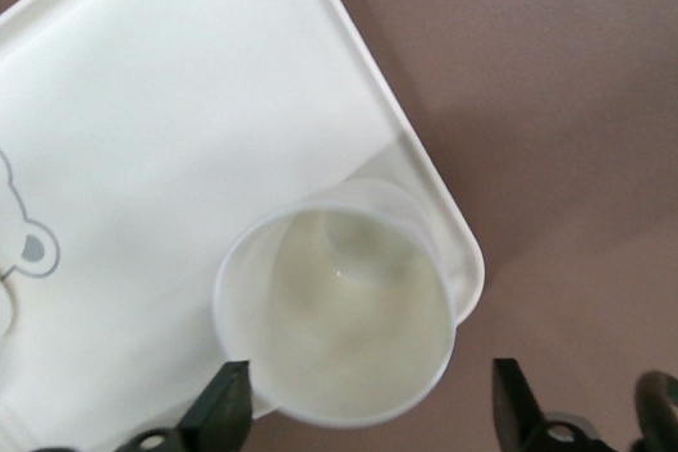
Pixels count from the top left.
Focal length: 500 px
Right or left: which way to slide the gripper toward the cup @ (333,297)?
Left
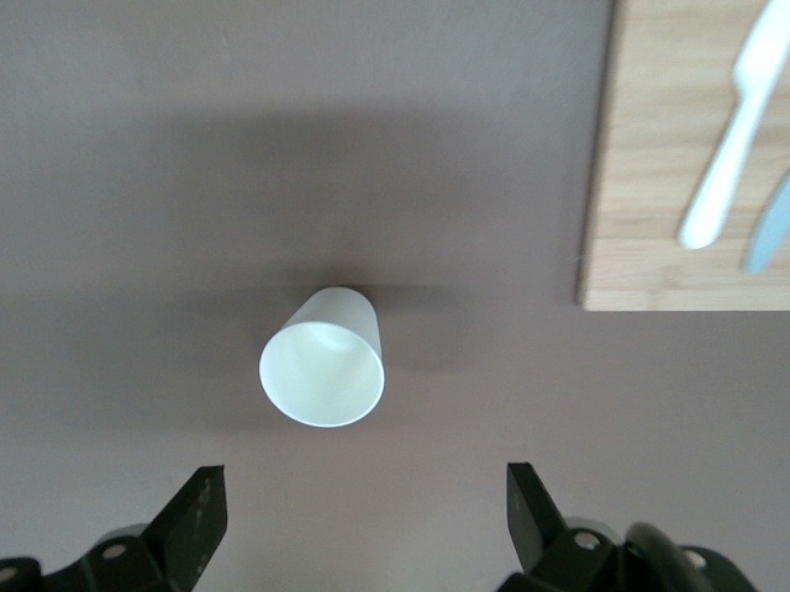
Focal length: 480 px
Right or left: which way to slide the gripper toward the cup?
Left
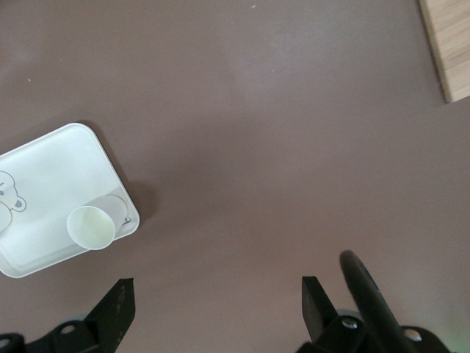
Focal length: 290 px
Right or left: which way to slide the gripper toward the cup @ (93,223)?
Left
